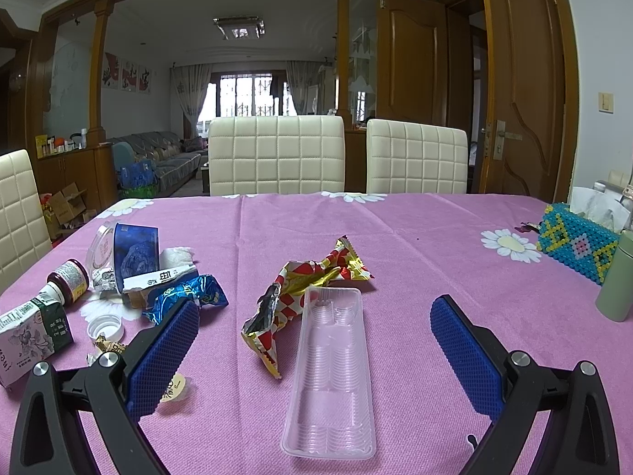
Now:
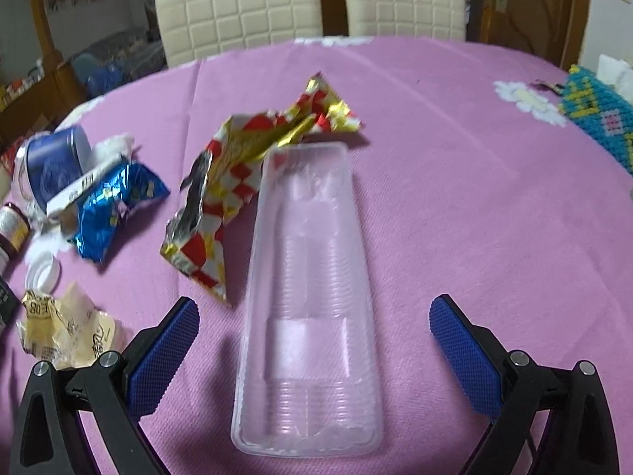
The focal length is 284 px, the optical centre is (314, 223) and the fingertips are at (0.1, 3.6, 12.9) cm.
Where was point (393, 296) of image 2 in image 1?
[384, 383]
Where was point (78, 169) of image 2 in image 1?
[157, 264]
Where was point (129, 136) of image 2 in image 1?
[191, 250]
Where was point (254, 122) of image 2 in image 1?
[301, 268]
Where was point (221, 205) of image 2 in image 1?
[277, 318]
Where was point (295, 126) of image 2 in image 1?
[326, 273]
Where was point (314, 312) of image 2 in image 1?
[333, 388]
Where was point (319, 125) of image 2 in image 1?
[342, 274]
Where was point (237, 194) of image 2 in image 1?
[284, 314]
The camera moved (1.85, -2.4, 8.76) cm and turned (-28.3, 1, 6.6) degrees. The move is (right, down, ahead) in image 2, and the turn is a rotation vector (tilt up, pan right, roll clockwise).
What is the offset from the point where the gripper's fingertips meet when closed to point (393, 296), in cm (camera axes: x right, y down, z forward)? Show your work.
Same point in image 1: (384, 383)
Lens distortion: too large to triangulate
Depth by eye: about 13.4 cm
Right of the camera: about 3.9 cm
Down from the camera: about 3.6 cm
From the fingertips = (right, down, depth) - fingertips = (3.9, 3.6, 13.4) - (0.1, 3.6, 12.9) = (3.8, 0.0, 0.5) cm
Between the fingers? maybe
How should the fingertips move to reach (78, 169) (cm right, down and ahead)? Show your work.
Same point in image 1: (157, 264)
Lens distortion: too large to triangulate
Depth by eye: about 16.7 cm
Right of the camera: about -19.2 cm
Down from the camera: about -4.4 cm
From the fingertips = (right, down, depth) - fingertips = (-19.2, -4.4, 16.7) - (0.1, 3.6, 12.9) = (-19.3, -8.0, 3.8) cm
Between the fingers? no
